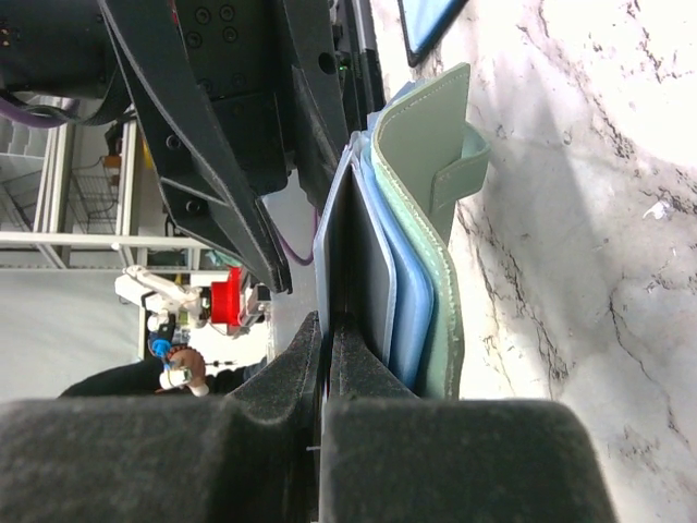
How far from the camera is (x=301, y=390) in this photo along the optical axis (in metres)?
0.082

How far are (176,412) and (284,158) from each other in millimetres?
191

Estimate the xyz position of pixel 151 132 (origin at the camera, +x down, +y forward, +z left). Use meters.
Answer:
(-0.054, 0.172, 0.081)

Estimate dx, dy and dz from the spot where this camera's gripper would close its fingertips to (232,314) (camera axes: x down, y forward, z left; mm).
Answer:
(105, 920, 293)

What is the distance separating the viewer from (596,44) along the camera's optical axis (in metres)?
0.172

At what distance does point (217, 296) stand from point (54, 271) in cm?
181.3

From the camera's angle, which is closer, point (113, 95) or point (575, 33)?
point (575, 33)

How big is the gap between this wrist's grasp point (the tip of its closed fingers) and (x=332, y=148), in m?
0.068

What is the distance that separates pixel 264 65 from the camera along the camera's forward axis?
18.6 centimetres

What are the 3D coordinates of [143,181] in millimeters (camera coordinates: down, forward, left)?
(-434, 2215, 1090)

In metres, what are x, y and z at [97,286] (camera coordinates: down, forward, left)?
(0.121, 2.406, 1.447)

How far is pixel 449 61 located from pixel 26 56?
22.9 centimetres

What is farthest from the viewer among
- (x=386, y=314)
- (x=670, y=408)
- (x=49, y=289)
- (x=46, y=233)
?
(x=49, y=289)

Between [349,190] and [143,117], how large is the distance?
9.8cm

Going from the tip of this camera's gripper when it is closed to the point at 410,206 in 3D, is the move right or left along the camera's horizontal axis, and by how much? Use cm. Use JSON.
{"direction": "right", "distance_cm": 2.0}

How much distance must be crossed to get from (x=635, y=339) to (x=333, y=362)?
12.3 centimetres

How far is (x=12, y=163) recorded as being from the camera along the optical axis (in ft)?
6.431

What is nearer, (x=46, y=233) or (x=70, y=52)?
(x=70, y=52)

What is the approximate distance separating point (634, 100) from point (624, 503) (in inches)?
5.95

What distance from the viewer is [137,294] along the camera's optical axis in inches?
44.46

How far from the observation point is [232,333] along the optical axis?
3.767 feet

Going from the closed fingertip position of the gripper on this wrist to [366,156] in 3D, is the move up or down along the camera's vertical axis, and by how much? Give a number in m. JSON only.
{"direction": "up", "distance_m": 0.052}

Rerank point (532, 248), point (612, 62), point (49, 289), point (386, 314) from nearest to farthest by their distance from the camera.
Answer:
point (386, 314) → point (612, 62) → point (532, 248) → point (49, 289)

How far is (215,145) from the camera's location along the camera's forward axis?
0.497ft

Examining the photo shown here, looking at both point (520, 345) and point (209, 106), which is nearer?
point (209, 106)

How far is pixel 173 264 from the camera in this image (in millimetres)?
2446

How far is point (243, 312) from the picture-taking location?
101.3 centimetres
